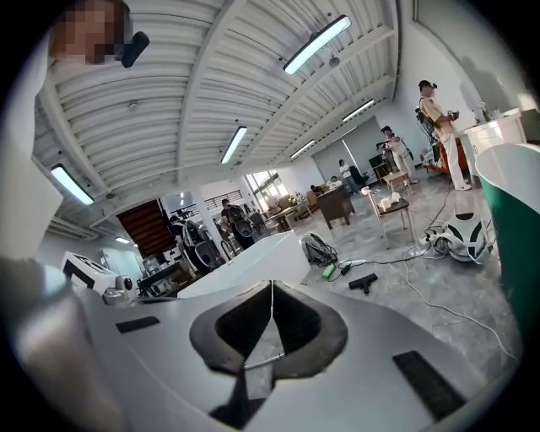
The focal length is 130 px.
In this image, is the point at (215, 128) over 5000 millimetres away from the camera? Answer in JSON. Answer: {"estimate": false}
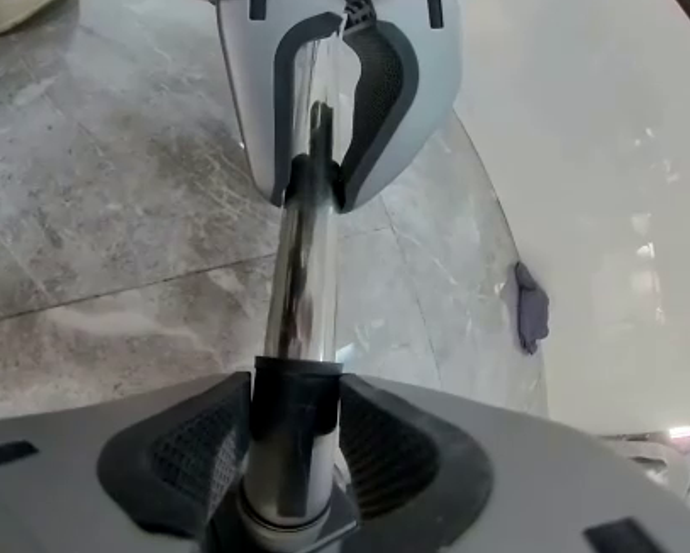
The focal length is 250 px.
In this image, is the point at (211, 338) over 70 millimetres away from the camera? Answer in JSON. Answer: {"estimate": true}
